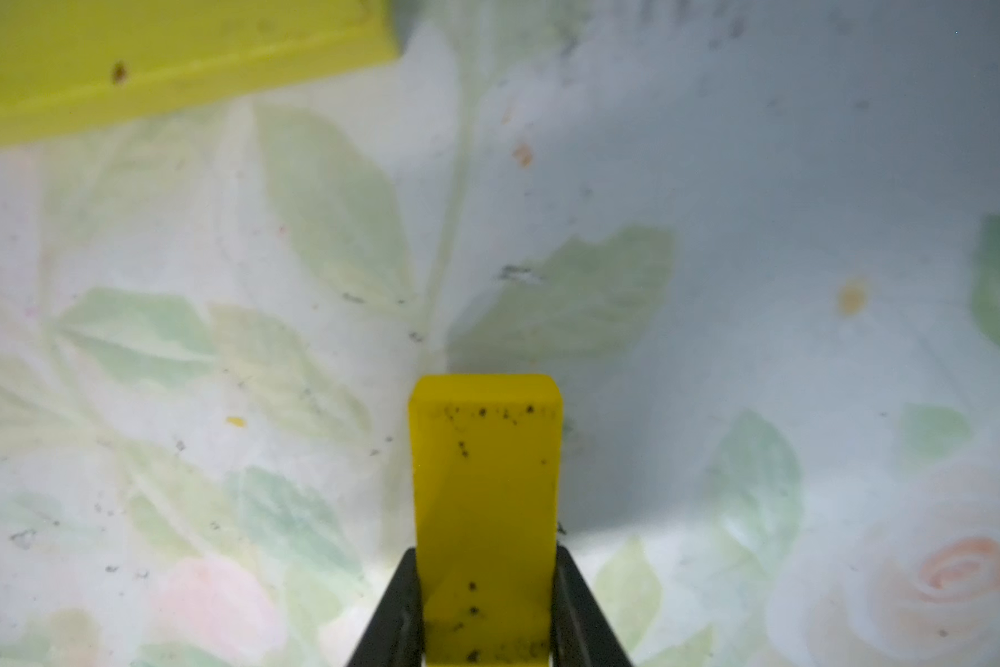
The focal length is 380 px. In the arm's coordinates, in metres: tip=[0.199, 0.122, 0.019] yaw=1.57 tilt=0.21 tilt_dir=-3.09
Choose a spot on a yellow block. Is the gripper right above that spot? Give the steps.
Yellow block: pixel (483, 465)
Going straight down, the gripper lands at: (475, 559)
Gap right in the image ≈ 0.002 m
Gap up in the image ≈ 0.032 m
Image right, in the arm's axes = (cos(yaw), sin(yaw)) = (cos(1.57), sin(1.57)) = (0.001, 1.000)
Image up, in the arm's axes = (-sin(yaw), cos(yaw)) = (-1.000, 0.001)
Move = gap right × image right + gap up × image up = 0.002 × (0.001, 1.000) + 0.032 × (-1.000, 0.001) = (-0.032, 0.002) m
Target = tip + move = (0.199, 0.122) + (-0.032, 0.002) = (0.167, 0.124) m
Distance to move = √((-0.032)² + 0.002²) = 0.032 m
Lined up (within 0.02 m)? 0.032 ≥ 0.02, so no
